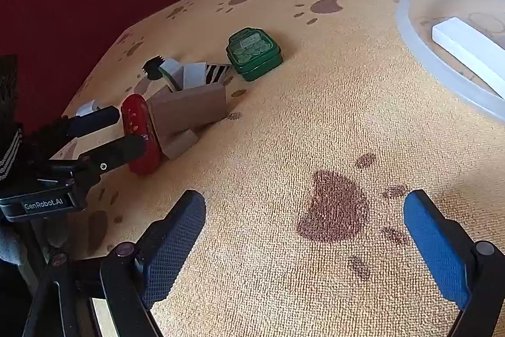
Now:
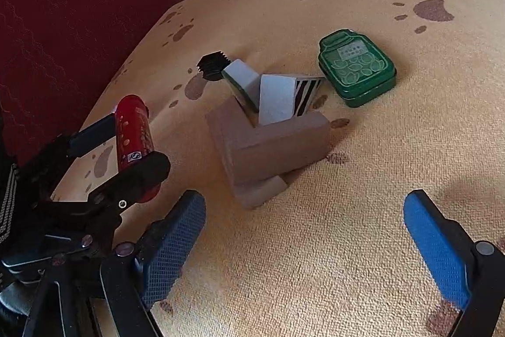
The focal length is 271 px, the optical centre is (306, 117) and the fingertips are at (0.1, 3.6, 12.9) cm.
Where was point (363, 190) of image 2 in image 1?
[250, 134]
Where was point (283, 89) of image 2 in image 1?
[197, 70]
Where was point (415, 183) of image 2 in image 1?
[287, 124]
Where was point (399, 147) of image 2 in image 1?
[278, 102]
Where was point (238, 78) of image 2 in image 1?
[169, 70]
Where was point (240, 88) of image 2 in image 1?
[170, 77]
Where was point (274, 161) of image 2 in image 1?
[187, 117]
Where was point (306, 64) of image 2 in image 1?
[220, 58]
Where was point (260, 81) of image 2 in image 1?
[183, 69]
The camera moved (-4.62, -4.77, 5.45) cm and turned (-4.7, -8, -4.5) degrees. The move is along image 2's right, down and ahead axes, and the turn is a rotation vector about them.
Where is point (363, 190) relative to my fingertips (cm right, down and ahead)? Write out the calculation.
Match in image 1: (250, 134)
Lens distortion: small
Corrected for the turn = (250, 134) rotated by (4.7, 8, 4.5) degrees = (288, 109)
Parallax in y = 109 − 190 = -81 px
Pixels from centre = 109 − 117 = -8 px
Depth = (focal length × move down − pixels from centre × move ahead) / parallax = (271 × (-4.77) − (-8) × 5.45) / (-81) = (-1292.67 − (-43.6)) / (-81) = -1249.07 / (-81) = 15.4 cm
Right of the camera ≈ 3.4 cm
Down from the camera ≈ 4.3 cm
Offset = (right, down, depth) − fingertips = (3.4, 4.3, 15.4) − (0.1, 3.6, 12.9) = (3.3, 0.7, 2.5) cm
Is that point where the fingertips would close? no
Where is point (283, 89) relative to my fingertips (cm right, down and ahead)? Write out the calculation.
Match in image 1: (197, 70)
Lens distortion: too large to triangulate
Depth by eye ≈ 18.2 cm
Right of the camera = (x − centre x) × depth / focal length = (283 − 306) × 18.2 / 271 = -1.5 cm
Down from the camera = (y − centre y) × depth / focal length = (89 − 117) × 18.2 / 271 = -1.9 cm
Offset = (right, down, depth) − fingertips = (-1.5, -1.9, 18.2) − (0.1, 3.6, 12.9) = (-1.6, -5.5, 5.3) cm
Is that point where the fingertips would close? no
